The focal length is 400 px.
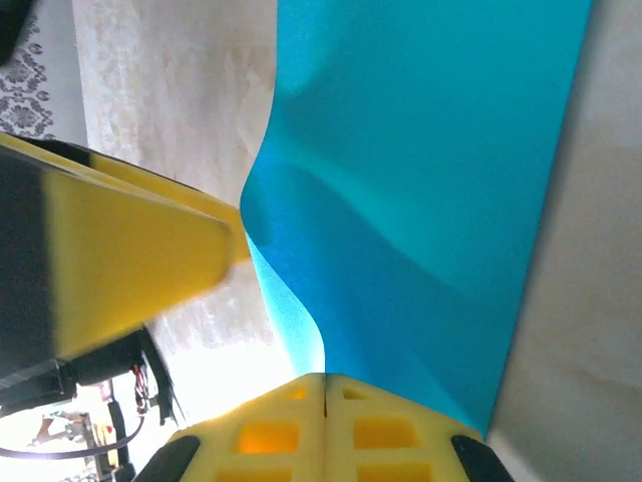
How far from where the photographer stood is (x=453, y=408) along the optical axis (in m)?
0.097

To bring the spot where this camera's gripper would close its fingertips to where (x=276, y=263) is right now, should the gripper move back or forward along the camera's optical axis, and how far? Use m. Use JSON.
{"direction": "forward", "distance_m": 0.045}

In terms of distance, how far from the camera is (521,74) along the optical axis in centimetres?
7.2

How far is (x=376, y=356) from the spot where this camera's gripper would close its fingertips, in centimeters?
2.7

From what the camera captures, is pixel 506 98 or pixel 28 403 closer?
pixel 506 98

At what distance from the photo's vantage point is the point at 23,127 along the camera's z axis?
1.761 ft

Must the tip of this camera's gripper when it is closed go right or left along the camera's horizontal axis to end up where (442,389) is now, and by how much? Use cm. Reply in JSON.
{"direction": "right", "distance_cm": 3.0}

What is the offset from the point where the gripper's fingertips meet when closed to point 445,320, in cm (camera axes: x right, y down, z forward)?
(2.9, -1.7, 0.2)

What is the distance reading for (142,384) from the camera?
0.416m

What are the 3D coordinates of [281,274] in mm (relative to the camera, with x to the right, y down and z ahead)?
(-14, 10, 138)

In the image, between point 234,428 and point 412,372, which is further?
point 412,372

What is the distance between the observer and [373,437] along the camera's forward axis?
72 mm

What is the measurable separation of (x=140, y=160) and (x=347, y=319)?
265mm

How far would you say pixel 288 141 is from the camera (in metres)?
0.136

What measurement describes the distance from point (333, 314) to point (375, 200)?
3.9 centimetres

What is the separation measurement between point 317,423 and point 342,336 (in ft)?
0.179

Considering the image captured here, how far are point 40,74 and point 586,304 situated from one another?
2.173 ft

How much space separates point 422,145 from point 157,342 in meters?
0.354

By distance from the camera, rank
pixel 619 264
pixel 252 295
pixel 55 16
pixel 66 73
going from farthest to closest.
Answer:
1. pixel 66 73
2. pixel 55 16
3. pixel 252 295
4. pixel 619 264

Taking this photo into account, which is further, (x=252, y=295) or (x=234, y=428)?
(x=252, y=295)

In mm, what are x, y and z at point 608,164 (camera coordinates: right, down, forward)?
(47, -13, 64)

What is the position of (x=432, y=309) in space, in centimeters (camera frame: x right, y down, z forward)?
(2.8, 1.6, 9.8)

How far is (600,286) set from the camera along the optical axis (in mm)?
68

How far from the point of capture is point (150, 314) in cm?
8.4

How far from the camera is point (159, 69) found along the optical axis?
24.1 centimetres

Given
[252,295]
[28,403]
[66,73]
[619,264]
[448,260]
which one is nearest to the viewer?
[619,264]

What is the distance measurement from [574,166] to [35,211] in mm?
96
